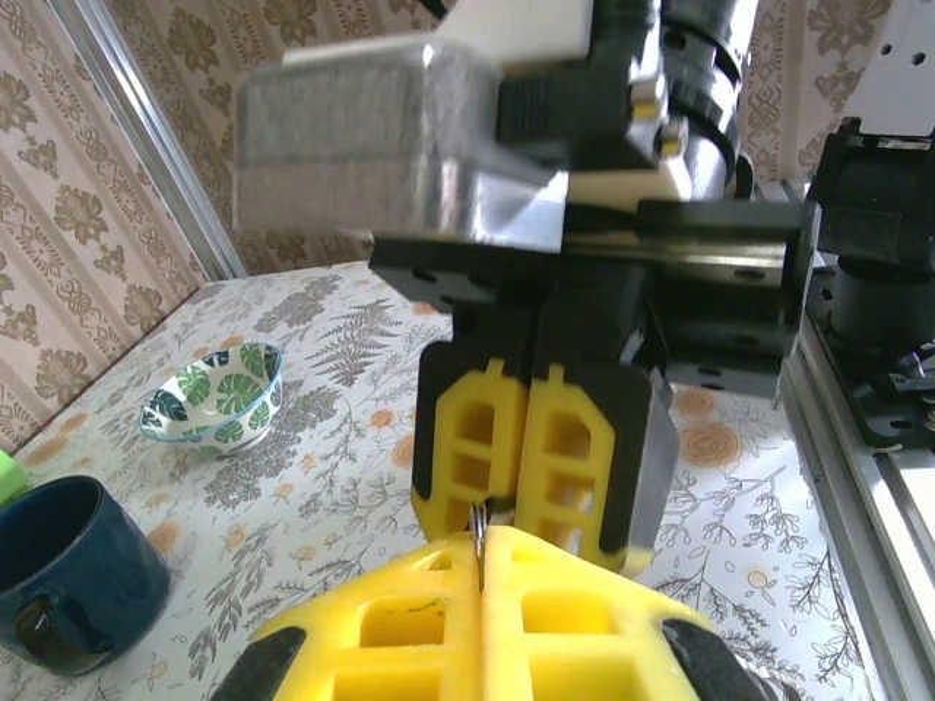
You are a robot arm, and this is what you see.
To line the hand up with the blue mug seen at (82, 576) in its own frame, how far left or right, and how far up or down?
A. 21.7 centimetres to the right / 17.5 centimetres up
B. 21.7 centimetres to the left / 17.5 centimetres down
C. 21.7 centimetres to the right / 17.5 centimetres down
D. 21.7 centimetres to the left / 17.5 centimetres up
B. 21.7 centimetres to the left / 17.5 centimetres down
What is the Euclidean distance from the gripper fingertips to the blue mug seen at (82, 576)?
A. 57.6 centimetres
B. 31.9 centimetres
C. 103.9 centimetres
B. 31.9 centimetres
